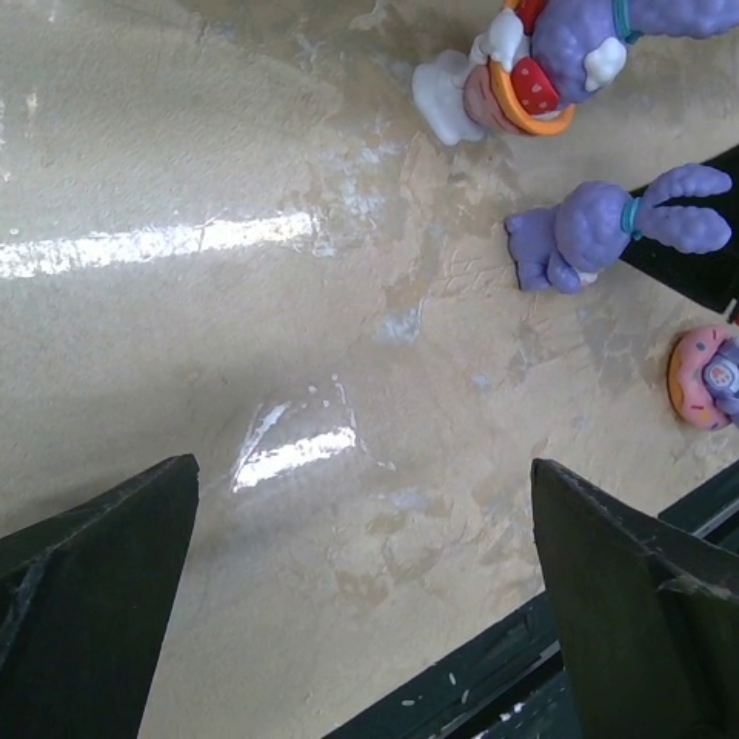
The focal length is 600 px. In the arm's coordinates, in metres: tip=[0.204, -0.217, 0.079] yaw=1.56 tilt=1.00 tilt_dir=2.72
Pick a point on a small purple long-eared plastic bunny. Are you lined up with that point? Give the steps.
Small purple long-eared plastic bunny: pixel (561, 245)
Spot straight below the gripper: (258, 451)
Error right in the image ≈ 0.117 m
Error up in the image ≈ 0.082 m
Image right, in the arm's axes = (cos(yaw), sin(yaw)) = (cos(1.56), sin(1.56)) = (0.011, 1.000)
Image up, in the arm's axes = (-sin(yaw), cos(yaw)) = (-1.000, 0.011)
Move = error right × image right + error up × image up = 0.117 × (0.011, 1.000) + 0.082 × (-1.000, 0.011) = (-0.081, 0.118) m
New position = tip + move = (0.204, -0.217) + (-0.081, 0.118) = (0.123, -0.099) m
Length of the move = √((-0.081)² + 0.118²) = 0.143 m
Lined up (within 0.02 m)? 0.143 ≥ 0.02, so no
